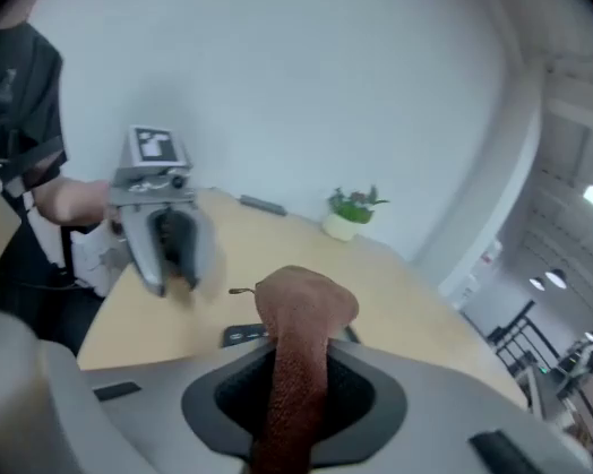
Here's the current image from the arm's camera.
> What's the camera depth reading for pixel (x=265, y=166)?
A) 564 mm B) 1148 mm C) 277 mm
A
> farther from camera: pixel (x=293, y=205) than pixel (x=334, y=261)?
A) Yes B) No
A
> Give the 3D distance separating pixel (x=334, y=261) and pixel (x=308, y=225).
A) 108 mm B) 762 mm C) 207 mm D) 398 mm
C
